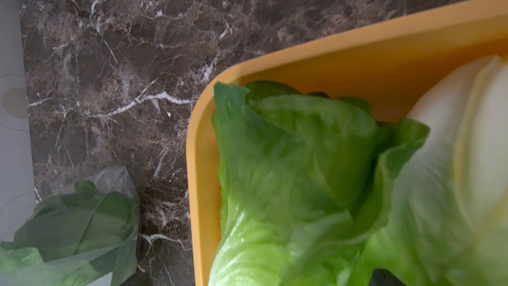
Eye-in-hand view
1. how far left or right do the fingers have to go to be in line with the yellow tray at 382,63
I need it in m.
0.066 right
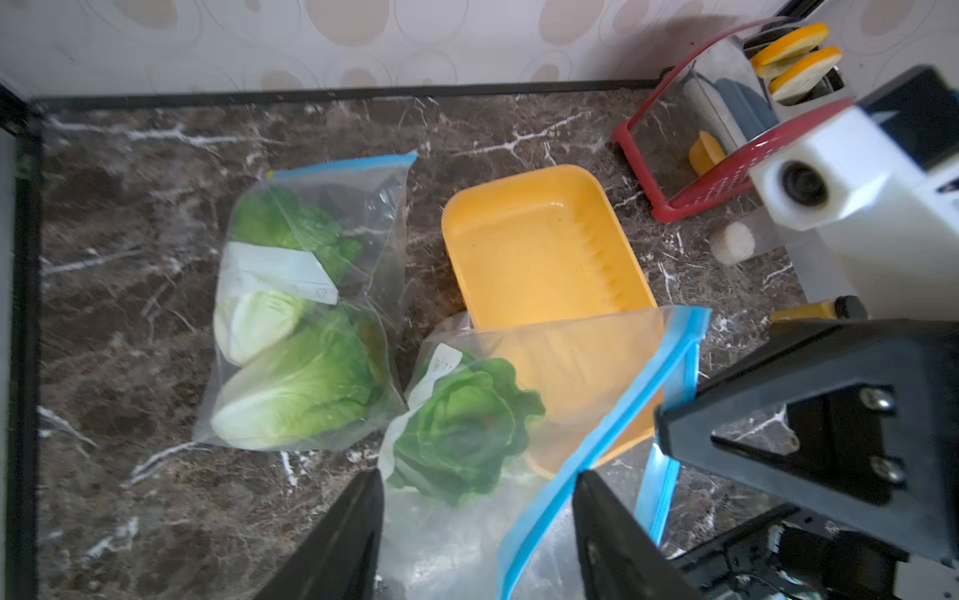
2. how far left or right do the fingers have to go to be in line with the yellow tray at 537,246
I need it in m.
0.096 right
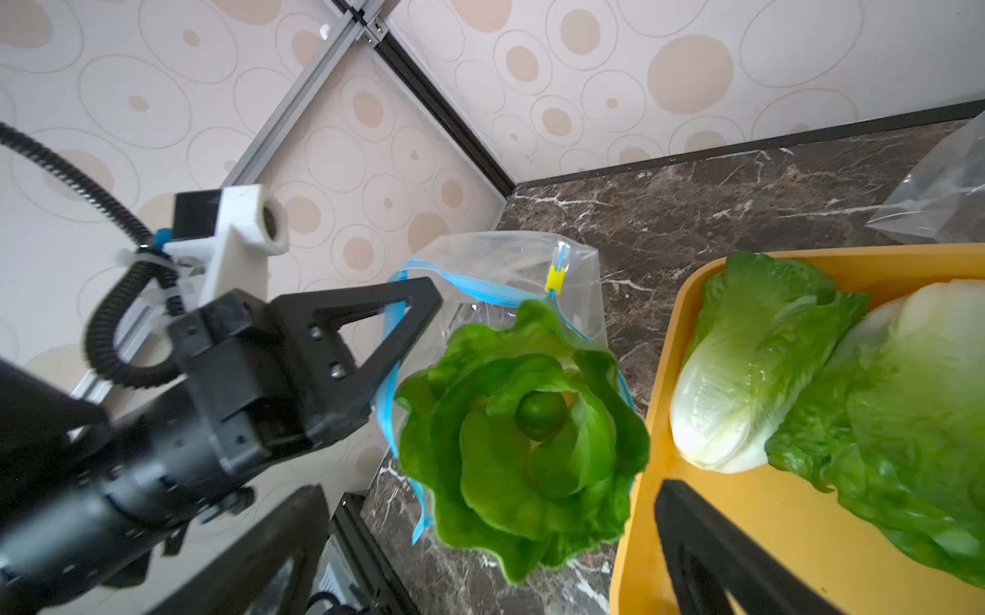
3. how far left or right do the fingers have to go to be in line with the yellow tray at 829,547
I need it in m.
0.260 right
